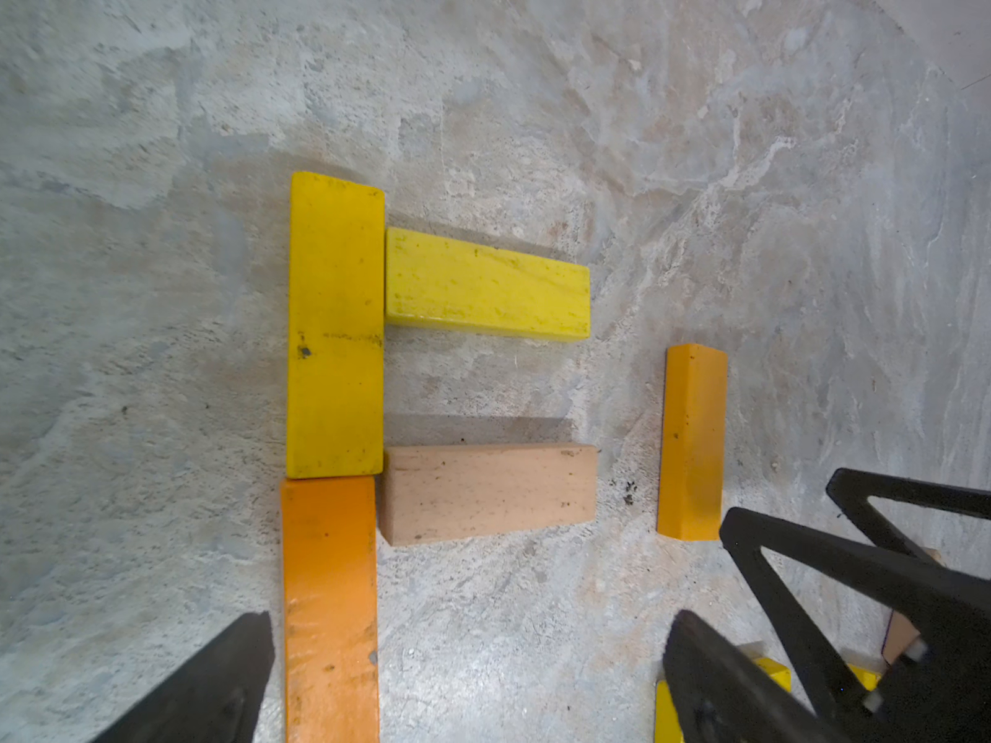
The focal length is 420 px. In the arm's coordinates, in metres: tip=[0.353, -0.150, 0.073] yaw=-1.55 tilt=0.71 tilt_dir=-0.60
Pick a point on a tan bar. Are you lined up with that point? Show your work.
Tan bar: at (486, 493)
Where the gripper would land if lowered straight down: (392, 555)
Offset right in the image ≈ 0.029 m
Offset up in the image ≈ 0.020 m
Image right, in the arm's axes = (cos(yaw), sin(yaw)) = (cos(-1.55), sin(-1.55)) = (0.021, -1.000)
Image up, in the arm's axes = (-sin(yaw), cos(yaw)) = (1.000, 0.021)
Move = offset right × image right + offset up × image up = 0.029 × (0.021, -1.000) + 0.020 × (1.000, 0.021) = (0.021, -0.029) m
Target = tip + move = (0.353, -0.150) + (0.021, -0.029) = (0.374, -0.179) m
Distance to move = √(0.021² + (-0.029)²) = 0.036 m
Lined up (within 0.02 m)? 0.036 ≥ 0.02, so no
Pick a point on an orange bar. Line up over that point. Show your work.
Orange bar: at (328, 605)
Where the gripper would land if lowered straight down: (392, 555)
Offset right in the image ≈ -0.023 m
Offset up in the image ≈ -0.008 m
Image right, in the arm's axes = (cos(yaw), sin(yaw)) = (cos(-1.55), sin(-1.55)) = (0.021, -1.000)
Image up, in the arm's axes = (-sin(yaw), cos(yaw)) = (1.000, 0.021)
Move = offset right × image right + offset up × image up = -0.023 × (0.021, -1.000) + (-0.008) × (1.000, 0.021) = (-0.008, 0.023) m
Target = tip + move = (0.353, -0.150) + (-0.008, 0.023) = (0.345, -0.127) m
Distance to move = √((-0.008)² + 0.023²) = 0.024 m
Lined up before the move (within 0.02 m)? 0.024 ≥ 0.02, so no
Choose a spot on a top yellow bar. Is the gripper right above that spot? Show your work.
Top yellow bar: at (486, 283)
Where the gripper would land if lowered straight down: (392, 555)
Offset right in the image ≈ 0.028 m
Offset up in the image ≈ 0.091 m
Image right, in the arm's axes = (cos(yaw), sin(yaw)) = (cos(-1.55), sin(-1.55)) = (0.021, -1.000)
Image up, in the arm's axes = (-sin(yaw), cos(yaw)) = (1.000, 0.021)
Move = offset right × image right + offset up × image up = 0.028 × (0.021, -1.000) + 0.091 × (1.000, 0.021) = (0.092, -0.026) m
Target = tip + move = (0.353, -0.150) + (0.092, -0.026) = (0.445, -0.176) m
Distance to move = √(0.092² + (-0.026)²) = 0.096 m
Lined up (within 0.02 m)? 0.096 ≥ 0.02, so no
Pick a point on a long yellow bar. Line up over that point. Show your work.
Long yellow bar: at (334, 326)
Where the gripper would land if lowered straight down: (392, 555)
Offset right in the image ≈ -0.025 m
Offset up in the image ≈ 0.072 m
Image right, in the arm's axes = (cos(yaw), sin(yaw)) = (cos(-1.55), sin(-1.55)) = (0.021, -1.000)
Image up, in the arm's axes = (-sin(yaw), cos(yaw)) = (1.000, 0.021)
Move = offset right × image right + offset up × image up = -0.025 × (0.021, -1.000) + 0.072 × (1.000, 0.021) = (0.071, 0.027) m
Target = tip + move = (0.353, -0.150) + (0.071, 0.027) = (0.424, -0.123) m
Distance to move = √(0.071² + 0.027²) = 0.076 m
Lined up before the move (within 0.02 m)? 0.076 ≥ 0.02, so no
